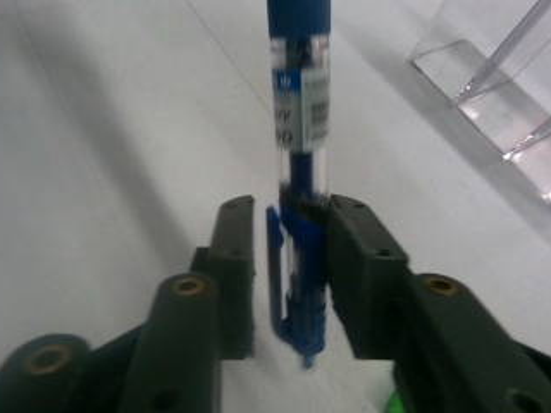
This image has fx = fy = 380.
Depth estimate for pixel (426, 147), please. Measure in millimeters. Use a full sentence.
Measured from the camera, pixel (426, 147) is 206 mm away.
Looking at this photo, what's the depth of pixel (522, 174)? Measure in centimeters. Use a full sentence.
In camera coordinates, pixel (522, 174) has a depth of 20.7 cm.
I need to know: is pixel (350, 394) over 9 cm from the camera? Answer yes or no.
Yes
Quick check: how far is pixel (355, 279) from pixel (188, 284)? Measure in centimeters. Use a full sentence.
The distance from pixel (355, 279) to pixel (188, 284) is 3.3 cm.
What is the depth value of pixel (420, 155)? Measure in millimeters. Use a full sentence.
The range from the camera to pixel (420, 155) is 202 mm.
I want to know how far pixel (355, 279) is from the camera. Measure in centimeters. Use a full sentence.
Pixel (355, 279) sits 7.7 cm from the camera.
